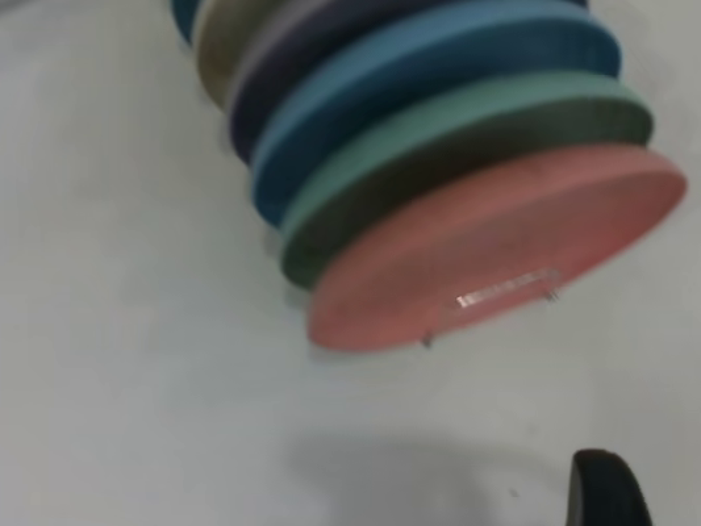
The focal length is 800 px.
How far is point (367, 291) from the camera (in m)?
0.347
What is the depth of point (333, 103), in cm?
32.9
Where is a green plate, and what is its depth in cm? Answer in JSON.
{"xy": [485, 124], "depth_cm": 31.7}
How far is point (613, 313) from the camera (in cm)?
51.1
